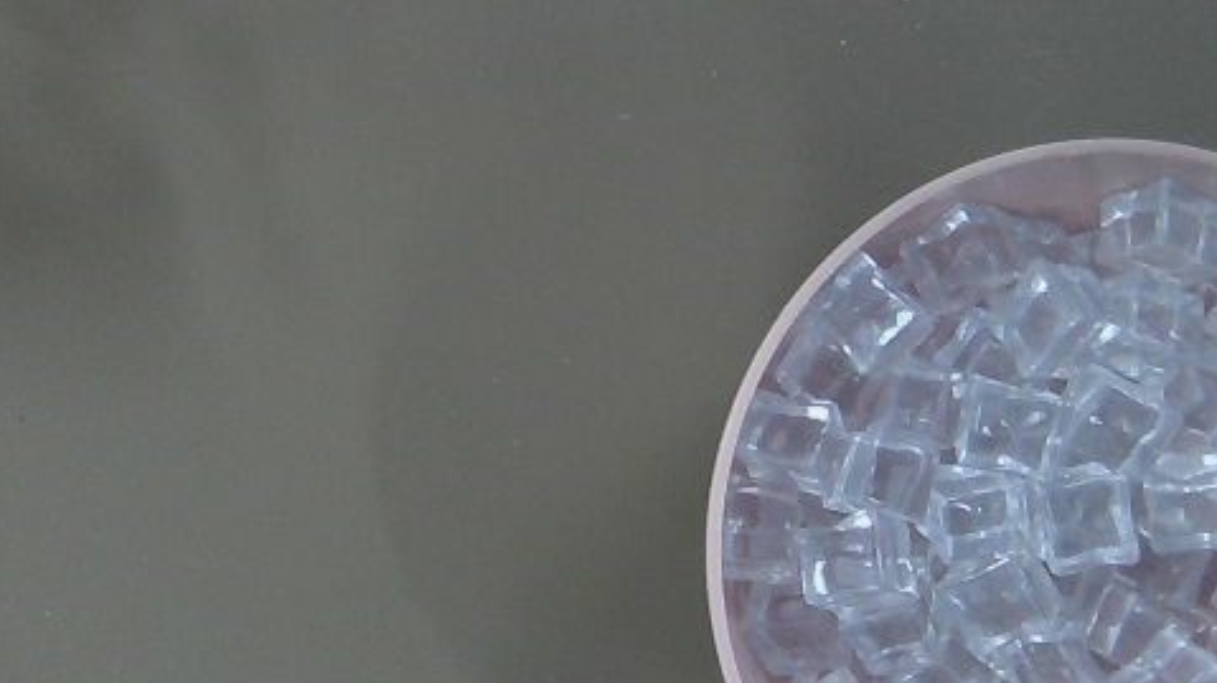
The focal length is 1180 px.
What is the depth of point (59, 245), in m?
0.375
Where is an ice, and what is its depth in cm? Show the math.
Location: (1159, 224)
Edges: (1158, 267), (1175, 180)
Size in pixels = sqrt((1175 - 1158)^2 + (267 - 180)^2) = 89 px
Real size ≈ 2.3 cm
Depth = focal length * real size / size in pixels = 1180 * 2.3 / 89 = 30.5 cm
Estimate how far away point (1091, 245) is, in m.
0.313
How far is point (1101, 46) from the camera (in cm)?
38.4
